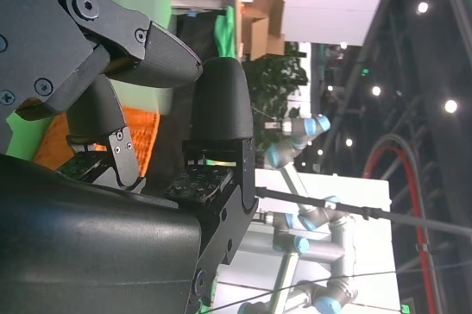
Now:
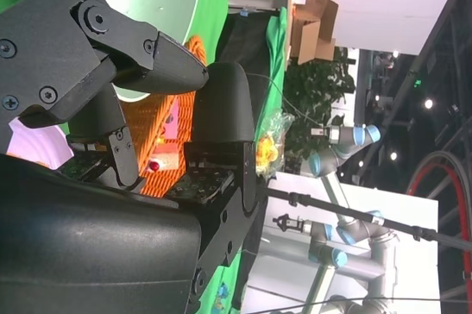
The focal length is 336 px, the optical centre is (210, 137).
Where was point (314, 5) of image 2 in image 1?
[261, 2]
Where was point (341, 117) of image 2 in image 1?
[297, 109]
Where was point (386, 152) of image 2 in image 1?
[342, 139]
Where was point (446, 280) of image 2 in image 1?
[401, 254]
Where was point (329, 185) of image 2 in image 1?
[287, 176]
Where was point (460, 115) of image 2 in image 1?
[404, 99]
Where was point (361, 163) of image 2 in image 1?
[320, 151]
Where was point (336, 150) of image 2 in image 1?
[291, 141]
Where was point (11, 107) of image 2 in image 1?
on the gripper
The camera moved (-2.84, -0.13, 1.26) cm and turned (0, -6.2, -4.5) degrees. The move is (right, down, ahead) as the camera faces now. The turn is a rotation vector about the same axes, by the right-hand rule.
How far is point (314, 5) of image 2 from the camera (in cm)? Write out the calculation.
In image 1: (261, 2)
Lens distortion: small
Corrected for the turn = (261, 2) rotated by (0, 6.2, 4.5) degrees = (310, 5)
Disparity in x = 310 − 314 = -4 px, too small to triangulate
Depth by eye ≈ 260.2 cm
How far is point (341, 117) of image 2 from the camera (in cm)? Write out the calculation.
In image 1: (297, 109)
Lens distortion: small
Corrected for the turn = (297, 109) rotated by (0, 6.2, 4.5) degrees = (339, 117)
Disparity in x = 339 − 341 = -2 px, too small to triangulate
Depth by eye ≈ 474.7 cm
